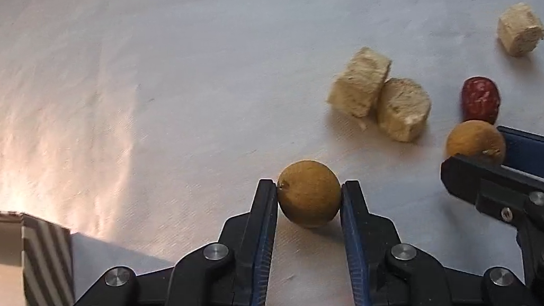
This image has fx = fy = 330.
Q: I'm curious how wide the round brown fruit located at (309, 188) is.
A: 2.2 centimeters.
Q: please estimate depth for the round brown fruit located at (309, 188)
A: 11.1 centimeters.
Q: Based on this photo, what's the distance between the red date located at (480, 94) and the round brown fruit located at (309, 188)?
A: 9.7 centimeters.
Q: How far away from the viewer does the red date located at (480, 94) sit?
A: 14.5 centimeters.
